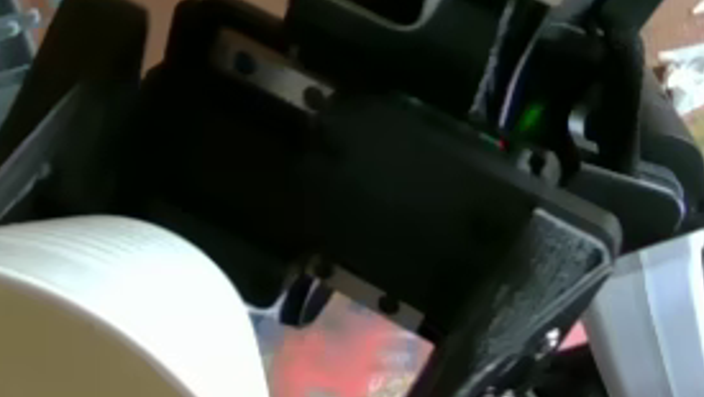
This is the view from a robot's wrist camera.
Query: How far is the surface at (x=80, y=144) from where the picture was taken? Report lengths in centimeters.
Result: 18 centimeters
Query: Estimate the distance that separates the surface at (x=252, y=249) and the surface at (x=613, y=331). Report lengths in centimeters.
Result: 23 centimeters
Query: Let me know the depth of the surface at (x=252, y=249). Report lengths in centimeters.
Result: 20 centimeters
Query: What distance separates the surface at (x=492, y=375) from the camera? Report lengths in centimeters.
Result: 17 centimeters
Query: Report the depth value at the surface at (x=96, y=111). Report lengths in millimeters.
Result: 179 millimeters
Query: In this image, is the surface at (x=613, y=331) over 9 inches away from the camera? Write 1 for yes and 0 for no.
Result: 1
